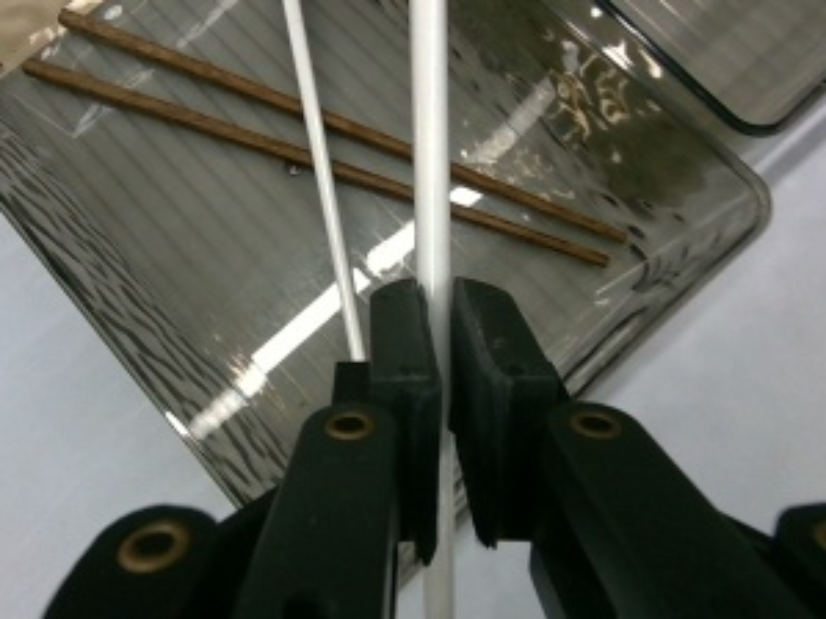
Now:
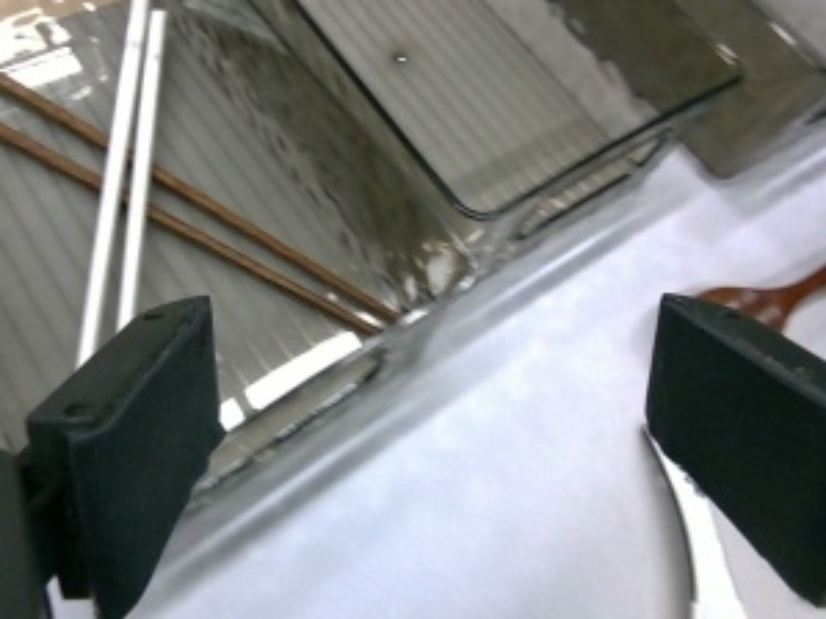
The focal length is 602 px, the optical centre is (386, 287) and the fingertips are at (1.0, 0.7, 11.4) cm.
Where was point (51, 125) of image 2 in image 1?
[202, 86]
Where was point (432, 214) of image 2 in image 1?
[690, 128]
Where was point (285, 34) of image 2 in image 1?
out of view
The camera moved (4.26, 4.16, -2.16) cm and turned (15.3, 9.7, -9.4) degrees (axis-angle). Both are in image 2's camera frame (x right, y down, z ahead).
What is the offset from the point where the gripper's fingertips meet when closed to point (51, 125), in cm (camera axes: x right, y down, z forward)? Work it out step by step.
Match in image 1: (202, 86)
Lens distortion: small
Corrected for the turn = (202, 86) rotated by (-15.3, -9.7, 9.4) degrees = (122, 211)
Disparity in y = 211 - 125 = 86 px
Pixels from centre = 211 - 287 = -76 px
Depth = (focal length · move down - pixels from centre · move ahead) / disparity = (602 · 4.16 - (-76) · (-2.16)) / 86 = (2504.32 - 164.16) / 86 = 2340.16 / 86 = 27.2 cm
Right of the camera ≈ -15.3 cm
Down from the camera ≈ -7.4 cm
From the fingertips = (right, down, depth) - fingertips = (-15.3, -7.4, 27.2) - (1.0, 0.7, 11.4) = (-16.3, -8.1, 15.8) cm
Between the fingers? no
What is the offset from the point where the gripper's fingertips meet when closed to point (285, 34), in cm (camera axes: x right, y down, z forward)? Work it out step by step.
Match in image 1: out of view, so can't triangulate
Depth by eye ≈ 24.0 cm
Right of the camera = (x - centre x) · depth / focal length = (285 - 386) · 24.0 / 602 = -4.0 cm
Down from the camera = (y - centre y) · depth / focal length = (34 - 287) · 24.0 / 602 = -10.1 cm
From the fingertips = (right, down, depth) - fingertips = (-4.0, -10.1, 24.0) - (1.0, 0.7, 11.4) = (-5.0, -10.8, 12.6) cm
Between the fingers? no
